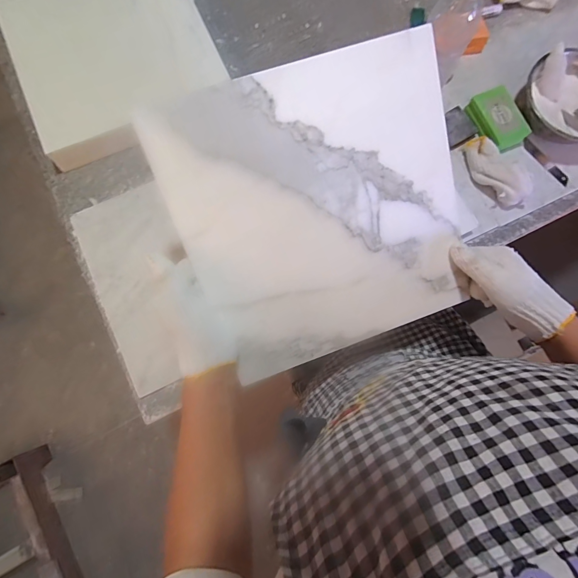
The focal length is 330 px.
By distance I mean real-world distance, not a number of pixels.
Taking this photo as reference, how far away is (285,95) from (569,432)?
1.092 feet

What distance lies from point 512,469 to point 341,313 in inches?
9.32

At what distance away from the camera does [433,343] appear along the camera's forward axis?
516mm

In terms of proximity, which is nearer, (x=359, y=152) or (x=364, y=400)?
(x=364, y=400)

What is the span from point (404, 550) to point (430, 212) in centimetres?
32.4

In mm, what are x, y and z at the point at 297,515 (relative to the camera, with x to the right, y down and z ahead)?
(6, 142, 209)

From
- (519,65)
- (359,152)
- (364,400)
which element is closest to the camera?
(364,400)

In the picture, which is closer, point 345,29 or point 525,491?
point 525,491

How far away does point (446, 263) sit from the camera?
1.290 feet

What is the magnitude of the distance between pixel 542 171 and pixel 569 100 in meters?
0.131

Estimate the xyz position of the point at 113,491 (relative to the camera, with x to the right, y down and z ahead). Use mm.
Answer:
(-604, 697, 1160)

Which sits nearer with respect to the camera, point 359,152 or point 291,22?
point 359,152

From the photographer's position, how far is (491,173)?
1.667 ft

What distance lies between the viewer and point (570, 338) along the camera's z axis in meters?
0.333

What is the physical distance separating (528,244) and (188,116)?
1.611 meters

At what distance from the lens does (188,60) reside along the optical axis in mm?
529

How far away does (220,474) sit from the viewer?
0.302 meters

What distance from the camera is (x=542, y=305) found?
13.44 inches

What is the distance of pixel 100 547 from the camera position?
1122 mm

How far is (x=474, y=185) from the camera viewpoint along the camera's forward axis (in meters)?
0.531

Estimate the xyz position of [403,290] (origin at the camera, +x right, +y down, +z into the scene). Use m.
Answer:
(0.138, 0.002, 0.397)

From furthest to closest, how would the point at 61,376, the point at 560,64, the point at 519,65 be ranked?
the point at 61,376
the point at 519,65
the point at 560,64
